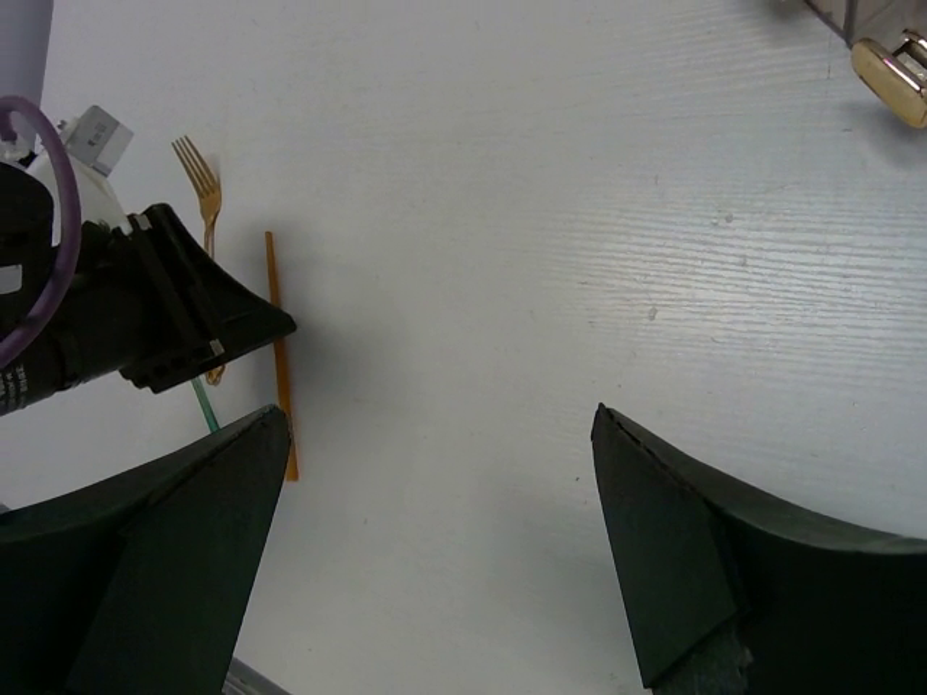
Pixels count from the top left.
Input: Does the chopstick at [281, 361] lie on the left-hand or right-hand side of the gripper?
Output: left
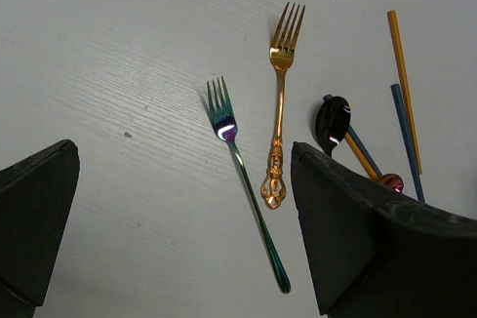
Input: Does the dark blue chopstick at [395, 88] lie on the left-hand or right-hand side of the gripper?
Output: right
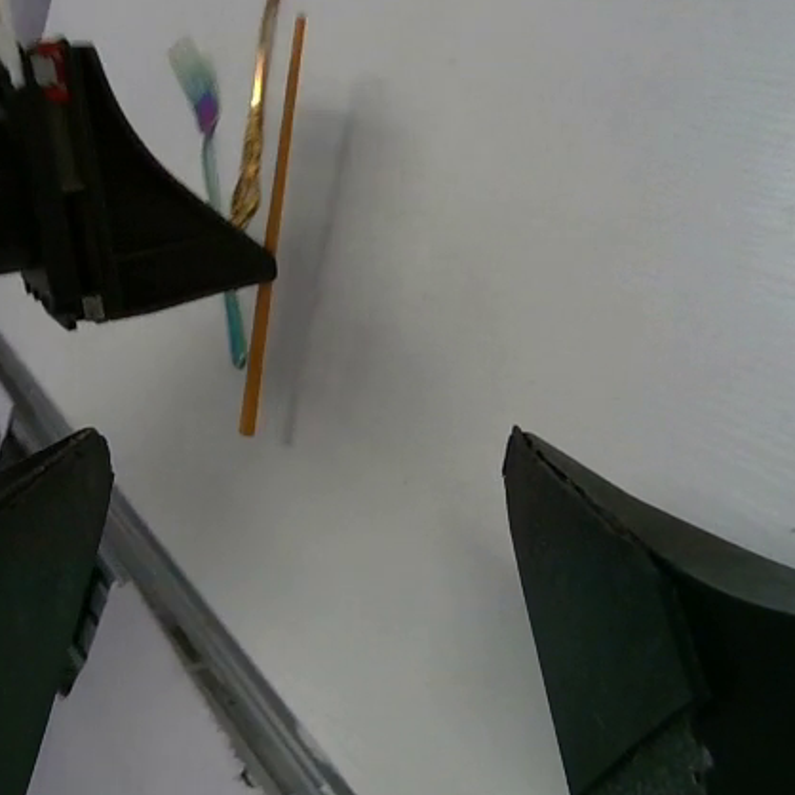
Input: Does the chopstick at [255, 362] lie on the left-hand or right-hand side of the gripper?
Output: left
